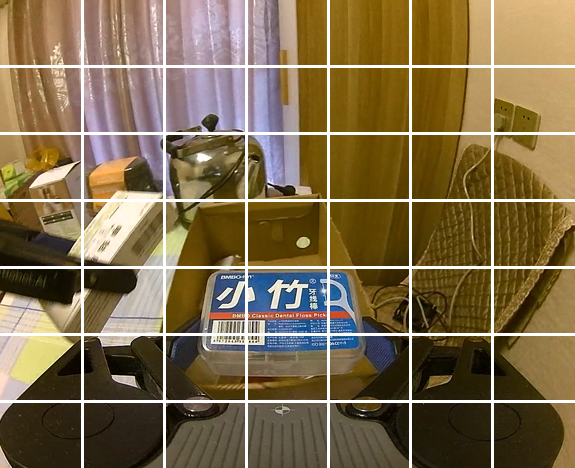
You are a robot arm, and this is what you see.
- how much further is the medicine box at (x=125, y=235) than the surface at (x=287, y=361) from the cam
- Something like 5.9 cm.
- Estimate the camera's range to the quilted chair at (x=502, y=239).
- Looks like 52.6 cm.
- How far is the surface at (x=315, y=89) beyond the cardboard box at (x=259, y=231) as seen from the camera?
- Close to 16.2 cm.
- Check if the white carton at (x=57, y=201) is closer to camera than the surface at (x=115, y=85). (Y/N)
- Y.
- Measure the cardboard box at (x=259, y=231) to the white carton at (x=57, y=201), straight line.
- About 54.6 cm, straight-line.
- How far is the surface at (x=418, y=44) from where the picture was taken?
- The surface at (x=418, y=44) sits about 59.8 cm away.
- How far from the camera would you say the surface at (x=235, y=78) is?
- 136.2 cm, roughly.
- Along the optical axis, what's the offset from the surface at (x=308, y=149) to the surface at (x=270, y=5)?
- by 36.4 cm
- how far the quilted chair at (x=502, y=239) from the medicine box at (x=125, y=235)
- That's roughly 69.7 cm.
